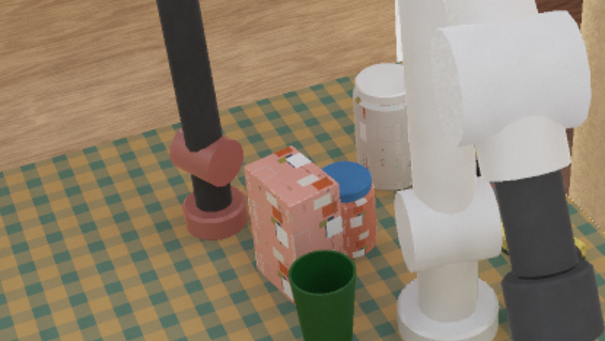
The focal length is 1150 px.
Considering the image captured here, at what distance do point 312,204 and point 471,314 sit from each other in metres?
0.214

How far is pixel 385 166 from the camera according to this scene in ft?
4.866

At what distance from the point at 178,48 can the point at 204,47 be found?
0.033m

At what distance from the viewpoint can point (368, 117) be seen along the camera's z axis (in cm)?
144.7

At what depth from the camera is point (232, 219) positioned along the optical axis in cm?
144.7

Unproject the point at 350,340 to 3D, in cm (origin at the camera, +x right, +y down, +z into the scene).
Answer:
(5.3, 18.7, 127.2)

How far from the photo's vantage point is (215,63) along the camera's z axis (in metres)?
1.813

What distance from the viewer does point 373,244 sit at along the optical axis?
141.4 cm

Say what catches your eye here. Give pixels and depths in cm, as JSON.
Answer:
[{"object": "cup", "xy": [325, 309], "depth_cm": 121.4}, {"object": "box", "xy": [290, 213], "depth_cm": 125.8}, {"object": "jar", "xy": [382, 126], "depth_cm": 144.5}]

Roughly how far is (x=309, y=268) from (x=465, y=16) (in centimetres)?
49.6

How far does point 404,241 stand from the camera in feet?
4.010

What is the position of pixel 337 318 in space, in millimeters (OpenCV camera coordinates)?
(37, 157, 1227)

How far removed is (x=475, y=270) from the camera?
123.5 cm

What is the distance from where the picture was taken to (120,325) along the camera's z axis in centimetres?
135.2
